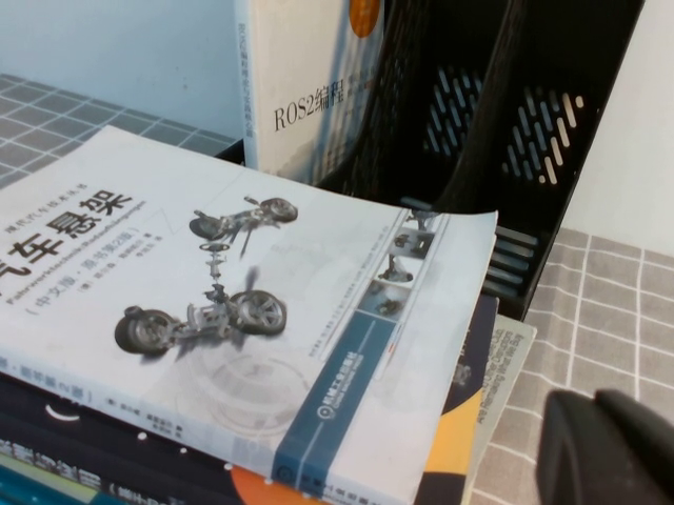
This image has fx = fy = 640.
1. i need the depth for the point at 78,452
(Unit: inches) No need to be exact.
10 inches
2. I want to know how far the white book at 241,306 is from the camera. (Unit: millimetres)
299 millimetres
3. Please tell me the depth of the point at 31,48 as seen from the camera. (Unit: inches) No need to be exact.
31 inches
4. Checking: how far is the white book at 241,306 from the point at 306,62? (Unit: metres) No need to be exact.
0.27 metres
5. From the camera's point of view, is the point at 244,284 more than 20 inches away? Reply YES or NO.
NO
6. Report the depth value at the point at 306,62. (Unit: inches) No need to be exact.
20 inches
